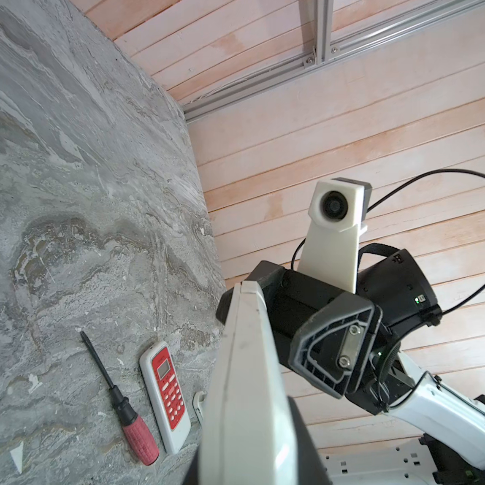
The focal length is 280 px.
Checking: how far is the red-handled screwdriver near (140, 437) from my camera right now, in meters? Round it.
0.32
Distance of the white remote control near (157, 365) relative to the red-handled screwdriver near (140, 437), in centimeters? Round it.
8
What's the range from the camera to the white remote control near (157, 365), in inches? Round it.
15
